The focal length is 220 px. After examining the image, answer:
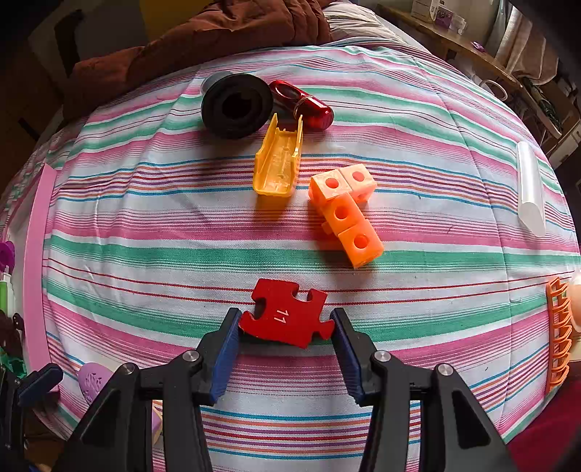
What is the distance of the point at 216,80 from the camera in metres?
0.138

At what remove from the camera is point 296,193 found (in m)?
0.150

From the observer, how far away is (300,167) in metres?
0.156

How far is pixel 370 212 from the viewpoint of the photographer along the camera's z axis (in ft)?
0.469

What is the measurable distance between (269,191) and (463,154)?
0.673ft

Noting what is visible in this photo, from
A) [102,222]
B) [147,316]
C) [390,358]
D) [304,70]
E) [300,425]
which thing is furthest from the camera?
[304,70]

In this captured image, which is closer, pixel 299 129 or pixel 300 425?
pixel 300 425

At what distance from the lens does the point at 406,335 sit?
117mm

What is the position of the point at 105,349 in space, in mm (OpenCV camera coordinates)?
(-137, 73, 116)

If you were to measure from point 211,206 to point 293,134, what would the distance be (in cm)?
8.1

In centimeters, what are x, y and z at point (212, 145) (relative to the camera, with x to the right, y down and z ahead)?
(-6.3, -9.2, 16.7)

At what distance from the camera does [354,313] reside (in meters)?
0.124

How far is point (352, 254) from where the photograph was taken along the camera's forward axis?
0.380 ft

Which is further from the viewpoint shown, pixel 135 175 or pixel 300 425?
pixel 135 175

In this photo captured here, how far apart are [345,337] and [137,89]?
0.408 meters

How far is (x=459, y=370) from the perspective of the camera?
104 millimetres

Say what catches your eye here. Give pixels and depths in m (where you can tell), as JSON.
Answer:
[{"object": "black cylinder", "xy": [236, 105], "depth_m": 0.145}, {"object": "dark red capsule", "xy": [301, 103], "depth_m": 0.151}, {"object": "brown quilt", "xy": [217, 32]}, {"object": "orange rack", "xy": [559, 333]}, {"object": "yellow trough", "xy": [279, 159], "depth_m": 0.144}, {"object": "clear tube", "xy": [530, 189]}]

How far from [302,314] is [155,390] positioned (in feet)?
0.253
